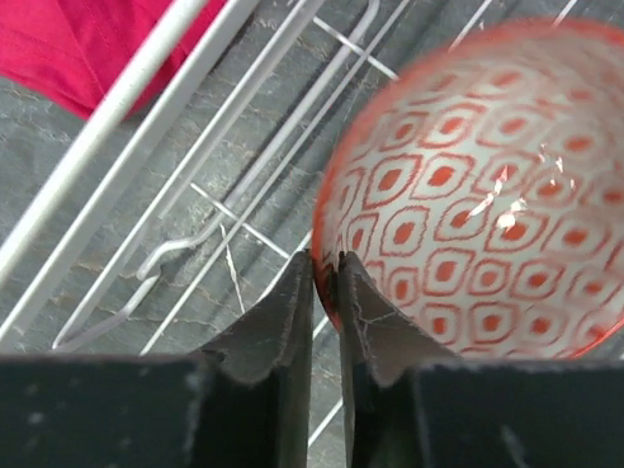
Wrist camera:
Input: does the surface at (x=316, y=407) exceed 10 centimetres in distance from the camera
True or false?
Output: true
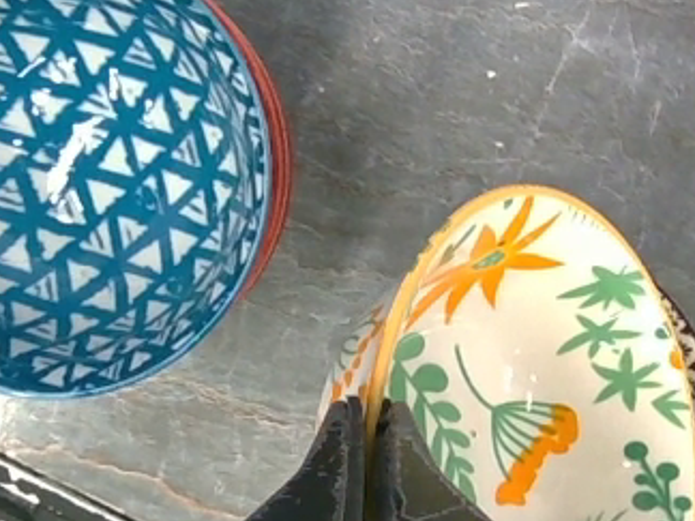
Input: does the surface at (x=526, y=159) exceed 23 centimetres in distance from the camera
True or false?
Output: true
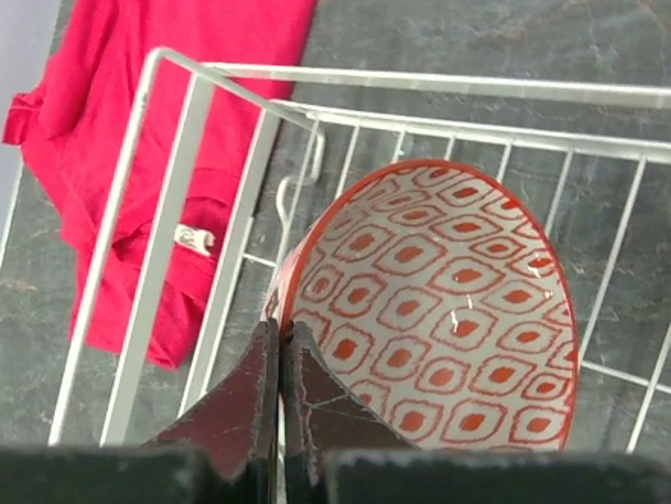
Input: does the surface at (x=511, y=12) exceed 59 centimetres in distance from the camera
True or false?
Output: false
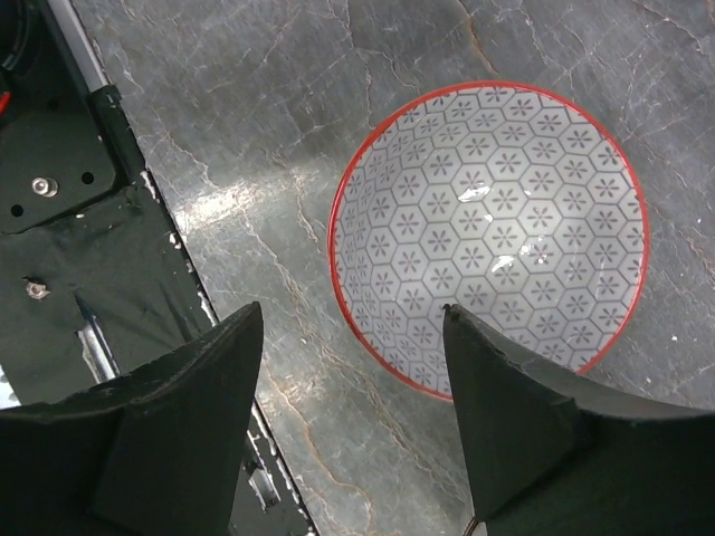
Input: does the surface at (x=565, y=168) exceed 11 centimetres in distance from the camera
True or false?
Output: true
